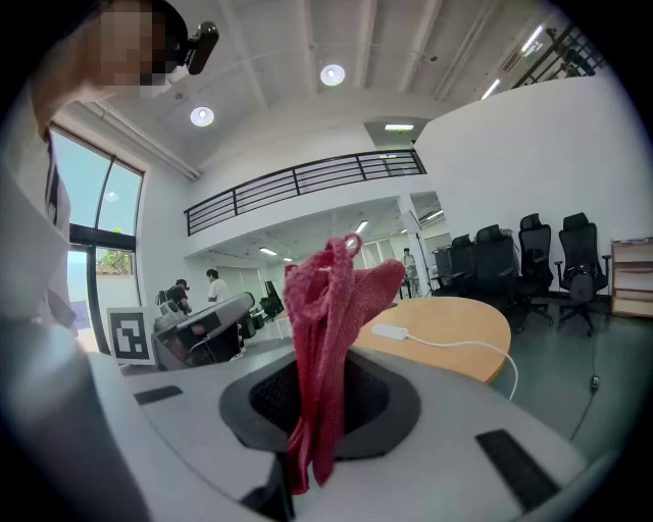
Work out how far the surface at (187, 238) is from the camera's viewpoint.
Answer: roughly 304 cm
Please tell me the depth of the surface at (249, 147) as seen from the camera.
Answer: roughly 307 cm
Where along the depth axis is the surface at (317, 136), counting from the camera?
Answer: roughly 313 cm
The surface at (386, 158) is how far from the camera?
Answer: roughly 310 cm
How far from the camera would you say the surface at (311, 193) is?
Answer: roughly 297 cm
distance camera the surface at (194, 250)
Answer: roughly 303 cm
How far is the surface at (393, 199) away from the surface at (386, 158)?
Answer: roughly 109 cm
